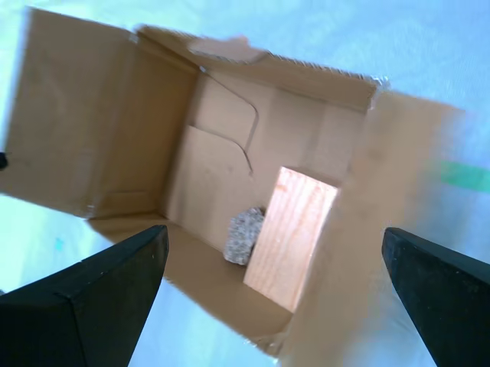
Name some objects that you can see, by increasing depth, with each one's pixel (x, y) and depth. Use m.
wooden block: [298, 209], 0.265 m
cardboard box: [124, 131], 0.305 m
gray stone: [244, 228], 0.312 m

